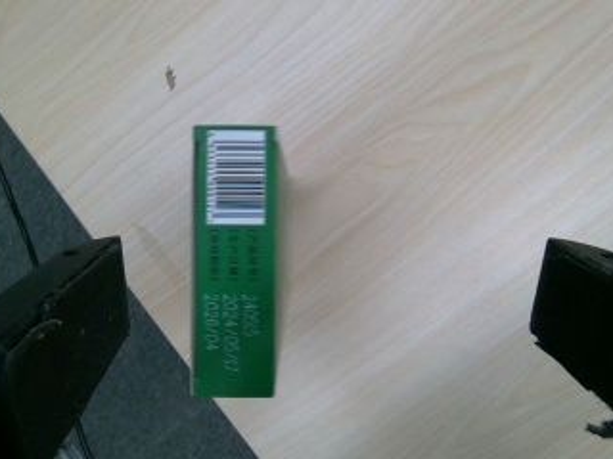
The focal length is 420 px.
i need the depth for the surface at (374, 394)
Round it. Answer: 28 cm.
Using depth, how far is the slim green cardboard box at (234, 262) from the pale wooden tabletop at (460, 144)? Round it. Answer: 20 cm.
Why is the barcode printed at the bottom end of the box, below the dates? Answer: The barcode is actually at the top end of the box in this view, above the printed dates.
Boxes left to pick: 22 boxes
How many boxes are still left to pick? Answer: There are 22 boxes left to pick.
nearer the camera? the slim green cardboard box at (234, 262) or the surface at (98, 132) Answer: The slim green cardboard box at (234, 262).
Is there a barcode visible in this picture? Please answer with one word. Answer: Yes
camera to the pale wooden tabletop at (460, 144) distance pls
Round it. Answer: 27 cm.
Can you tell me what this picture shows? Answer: A slim green box with a barcode and printed dates sits on a pale wooden surface between two black gripper fingers, with a dark grey area at the lower left.
